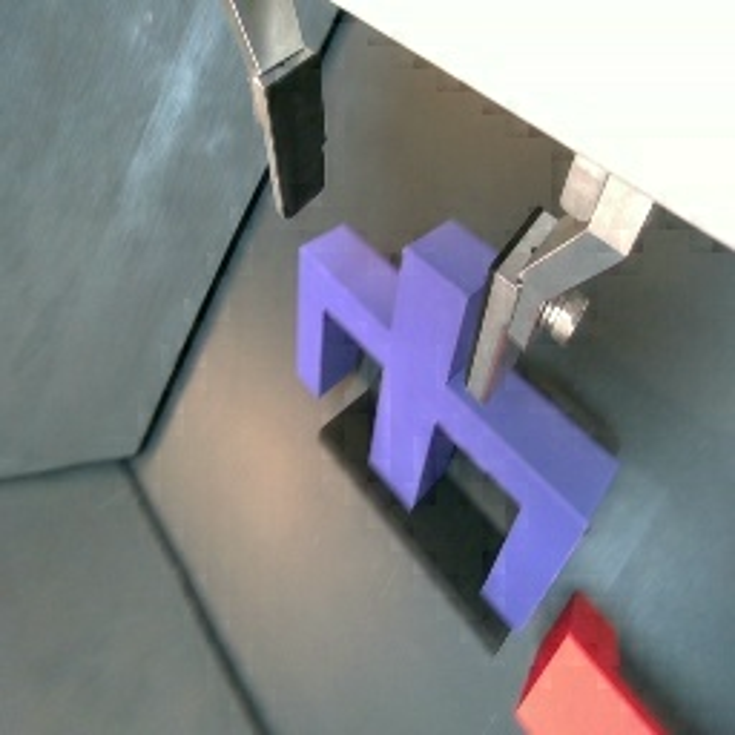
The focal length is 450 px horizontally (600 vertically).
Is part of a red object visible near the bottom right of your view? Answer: Yes, part of one.
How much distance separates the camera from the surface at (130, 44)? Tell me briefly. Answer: Somewhere near 0.301 m.
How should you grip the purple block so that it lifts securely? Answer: Close both fingers firmly around its central bar.
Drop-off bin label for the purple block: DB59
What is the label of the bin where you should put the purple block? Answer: DB59
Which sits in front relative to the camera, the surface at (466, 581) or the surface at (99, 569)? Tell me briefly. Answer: The surface at (466, 581) is closer.
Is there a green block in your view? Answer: No, I don't see a green block.
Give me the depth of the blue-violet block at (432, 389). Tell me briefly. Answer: Its depth is about 0.187 m.
